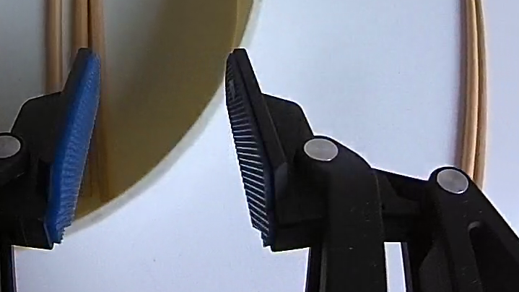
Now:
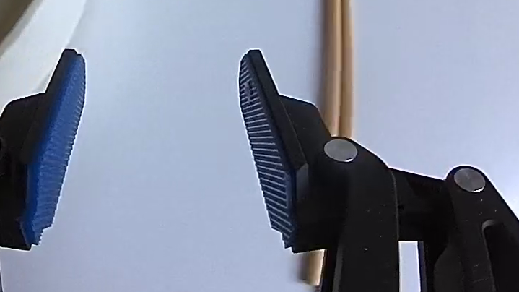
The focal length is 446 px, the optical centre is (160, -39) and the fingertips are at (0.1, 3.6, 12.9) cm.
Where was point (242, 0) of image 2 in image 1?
[378, 51]
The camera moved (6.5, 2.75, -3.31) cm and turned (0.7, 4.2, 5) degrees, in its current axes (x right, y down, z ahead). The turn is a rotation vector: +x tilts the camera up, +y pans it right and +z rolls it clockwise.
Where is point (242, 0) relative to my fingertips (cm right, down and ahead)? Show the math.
Same point in image 1: (378, 51)
Lens distortion: too large to triangulate
Depth by eye ≈ 26.8 cm
Right of the camera = (x - centre x) × depth / focal length = (242 - 160) × 26.8 / 446 = 4.9 cm
Down from the camera = (y - centre y) × depth / focal length = (0 - (-39)) × 26.8 / 446 = 2.3 cm
From the fingertips = (right, down, depth) - fingertips = (4.9, 2.3, 26.8) - (0.1, 3.6, 12.9) = (4.8, -1.3, 13.9) cm
Between the fingers? no
